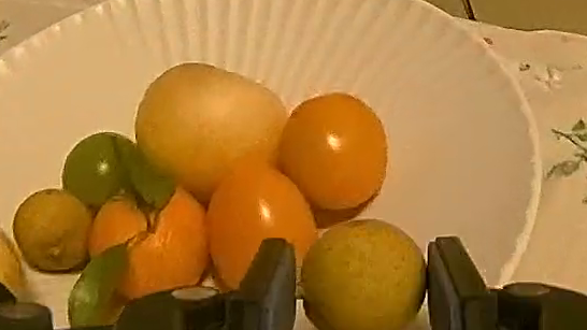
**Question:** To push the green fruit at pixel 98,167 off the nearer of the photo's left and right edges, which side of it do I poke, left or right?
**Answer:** right

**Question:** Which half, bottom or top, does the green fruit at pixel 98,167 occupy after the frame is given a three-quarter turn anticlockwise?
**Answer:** top

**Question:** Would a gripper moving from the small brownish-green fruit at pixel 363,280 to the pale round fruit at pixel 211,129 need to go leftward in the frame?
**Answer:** yes

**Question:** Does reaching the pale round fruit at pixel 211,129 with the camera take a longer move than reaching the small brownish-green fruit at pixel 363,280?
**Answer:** yes

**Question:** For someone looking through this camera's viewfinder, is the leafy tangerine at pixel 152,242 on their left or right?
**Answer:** left

